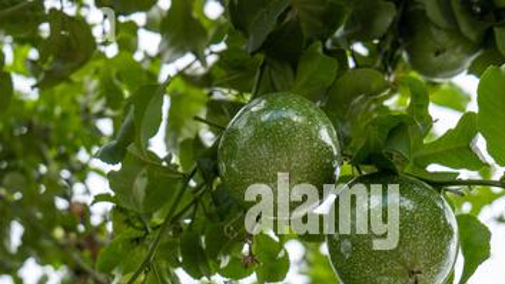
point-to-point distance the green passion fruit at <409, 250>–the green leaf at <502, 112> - 8.6 centimetres
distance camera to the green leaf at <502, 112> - 68.8 centimetres
